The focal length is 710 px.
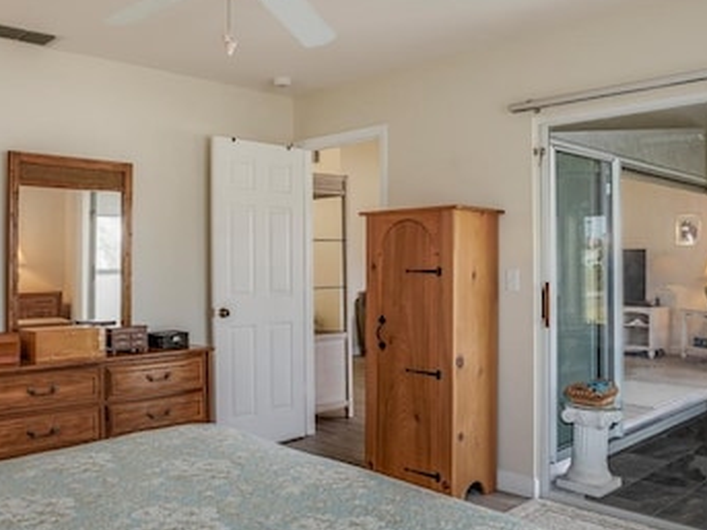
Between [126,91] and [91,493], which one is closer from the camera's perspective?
[91,493]

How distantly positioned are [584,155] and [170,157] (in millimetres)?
2612

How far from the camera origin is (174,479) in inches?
83.3

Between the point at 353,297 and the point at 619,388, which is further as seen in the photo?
the point at 353,297

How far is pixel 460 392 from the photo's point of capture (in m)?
3.78

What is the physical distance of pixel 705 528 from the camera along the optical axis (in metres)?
3.34

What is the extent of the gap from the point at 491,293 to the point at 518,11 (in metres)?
1.52

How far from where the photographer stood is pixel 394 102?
4577mm

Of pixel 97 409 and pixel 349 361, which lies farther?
pixel 349 361

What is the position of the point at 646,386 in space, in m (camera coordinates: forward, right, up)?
(3.82, 1.56, -0.64)

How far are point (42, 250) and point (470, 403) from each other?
8.36 ft

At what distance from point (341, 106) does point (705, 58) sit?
2.47m

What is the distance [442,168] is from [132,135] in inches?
77.5

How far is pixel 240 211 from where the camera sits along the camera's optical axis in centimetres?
483

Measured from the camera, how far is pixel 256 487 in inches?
80.4

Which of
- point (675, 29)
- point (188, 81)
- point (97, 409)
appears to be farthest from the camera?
point (188, 81)

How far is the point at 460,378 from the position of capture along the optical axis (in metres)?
3.77

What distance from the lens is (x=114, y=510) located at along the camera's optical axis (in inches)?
73.6

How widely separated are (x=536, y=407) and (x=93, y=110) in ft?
10.3

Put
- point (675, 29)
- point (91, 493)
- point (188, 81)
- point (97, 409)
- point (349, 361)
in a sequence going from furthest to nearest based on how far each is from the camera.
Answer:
point (349, 361) > point (188, 81) > point (97, 409) > point (675, 29) > point (91, 493)

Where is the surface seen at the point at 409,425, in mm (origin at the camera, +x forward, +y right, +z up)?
(3932, 305, -874)

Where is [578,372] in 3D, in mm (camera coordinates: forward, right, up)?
(4044, 1271, -601)

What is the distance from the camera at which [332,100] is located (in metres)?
5.04
